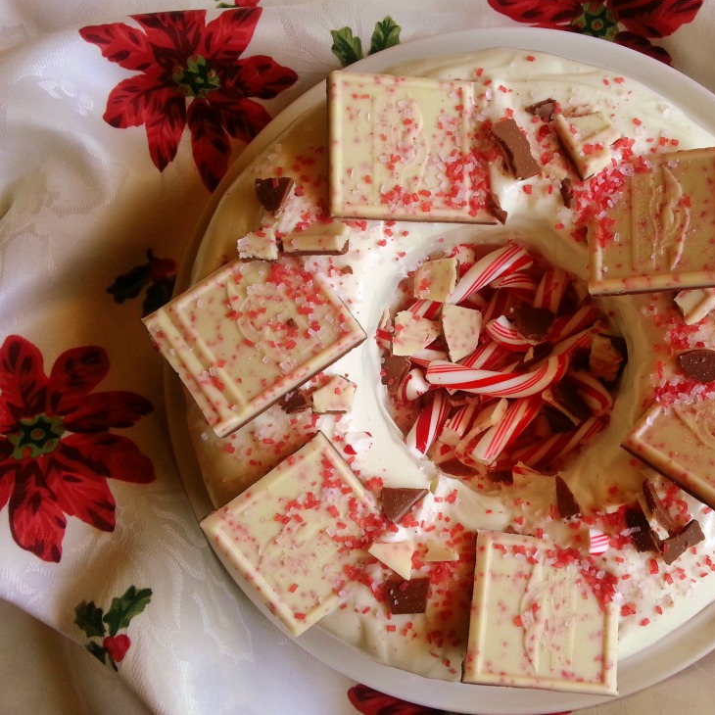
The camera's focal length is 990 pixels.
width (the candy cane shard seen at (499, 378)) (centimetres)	1.1
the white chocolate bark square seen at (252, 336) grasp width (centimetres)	5.4
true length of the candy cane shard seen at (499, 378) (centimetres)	6.1
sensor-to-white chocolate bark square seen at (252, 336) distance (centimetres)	36.9
